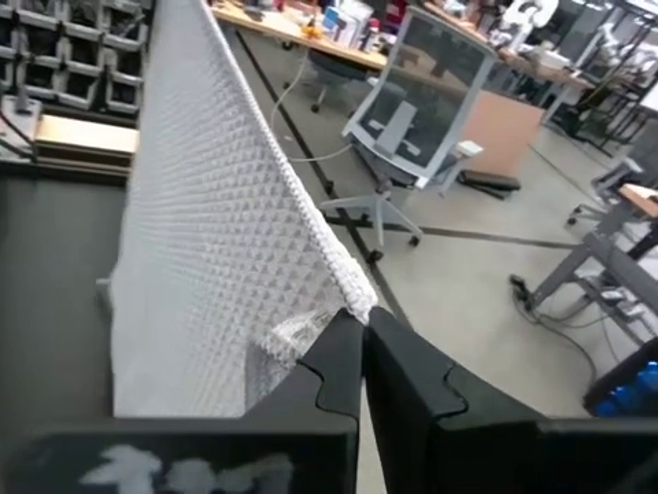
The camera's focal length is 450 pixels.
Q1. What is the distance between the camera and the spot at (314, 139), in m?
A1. It's roughly 3.358 meters from the lens.

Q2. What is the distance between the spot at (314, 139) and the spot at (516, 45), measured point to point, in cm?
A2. The distance is about 185.1 centimeters.

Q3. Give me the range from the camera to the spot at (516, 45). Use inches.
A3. The spot at (516, 45) sits about 142.7 inches away.

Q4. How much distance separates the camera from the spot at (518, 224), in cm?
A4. The camera is 373.5 centimeters from the spot at (518, 224).

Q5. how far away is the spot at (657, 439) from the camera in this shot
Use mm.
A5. 35 millimeters from the camera.

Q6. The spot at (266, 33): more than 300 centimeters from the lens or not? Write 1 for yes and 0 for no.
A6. 0

